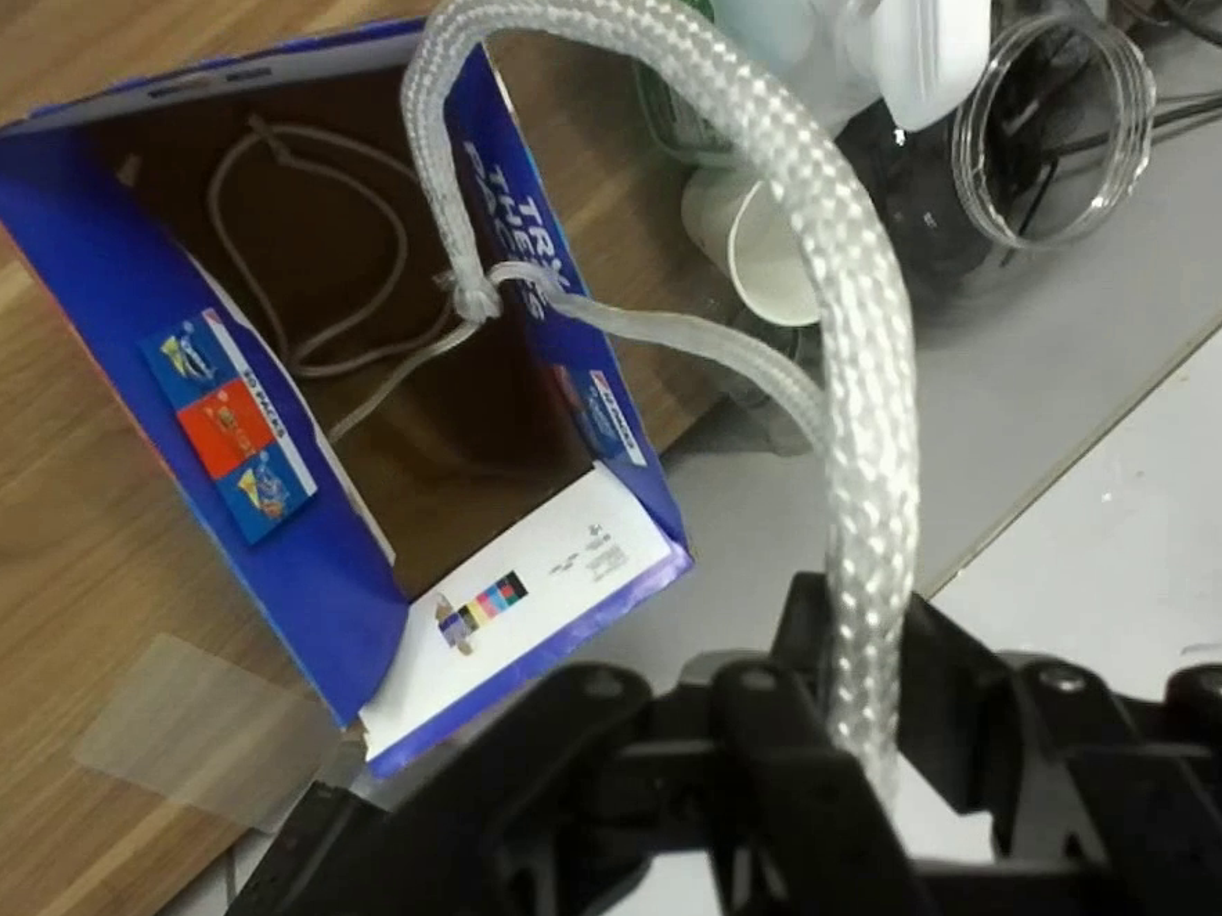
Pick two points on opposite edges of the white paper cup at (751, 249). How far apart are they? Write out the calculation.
Real size ≈ 10.9 cm
Endpoints: (702, 170), (799, 325)
Size in pixels = √((799 − 702)² + (325 − 170)²) = 183 px
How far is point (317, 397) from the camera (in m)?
0.581
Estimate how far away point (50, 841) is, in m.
0.611
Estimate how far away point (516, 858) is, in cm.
9.7
